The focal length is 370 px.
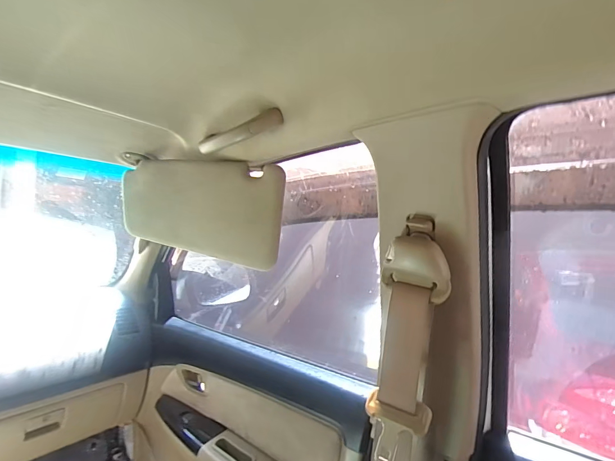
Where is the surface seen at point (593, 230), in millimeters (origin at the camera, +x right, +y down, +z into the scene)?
(1138, -1, 1488)

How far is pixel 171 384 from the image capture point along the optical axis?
1052 millimetres

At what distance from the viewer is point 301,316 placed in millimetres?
1723

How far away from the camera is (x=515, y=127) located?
16.01 inches

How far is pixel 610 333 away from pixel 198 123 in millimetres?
1436

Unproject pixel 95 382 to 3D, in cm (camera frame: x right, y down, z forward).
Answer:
(-57.9, 41.3, 102.1)

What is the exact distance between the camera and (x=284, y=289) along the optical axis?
4.862ft

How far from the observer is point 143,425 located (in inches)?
46.59

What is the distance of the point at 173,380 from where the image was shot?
41.38 inches

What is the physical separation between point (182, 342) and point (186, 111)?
2.060ft

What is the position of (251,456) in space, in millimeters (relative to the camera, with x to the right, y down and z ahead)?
(-123, 490, 812)

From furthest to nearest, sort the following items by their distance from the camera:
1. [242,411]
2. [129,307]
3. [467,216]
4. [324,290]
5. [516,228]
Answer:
[324,290]
[516,228]
[129,307]
[242,411]
[467,216]

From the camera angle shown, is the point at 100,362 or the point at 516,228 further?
the point at 516,228

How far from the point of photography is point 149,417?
1193mm

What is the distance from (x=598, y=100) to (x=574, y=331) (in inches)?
51.44

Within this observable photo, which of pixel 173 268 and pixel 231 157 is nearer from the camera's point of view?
pixel 231 157

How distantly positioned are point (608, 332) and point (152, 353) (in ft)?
4.787

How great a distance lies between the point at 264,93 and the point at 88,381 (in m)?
0.939

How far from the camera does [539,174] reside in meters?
0.410

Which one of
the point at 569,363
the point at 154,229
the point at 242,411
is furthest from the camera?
the point at 569,363

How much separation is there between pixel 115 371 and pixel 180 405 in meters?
0.209

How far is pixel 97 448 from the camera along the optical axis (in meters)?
1.282

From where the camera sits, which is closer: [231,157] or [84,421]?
[231,157]
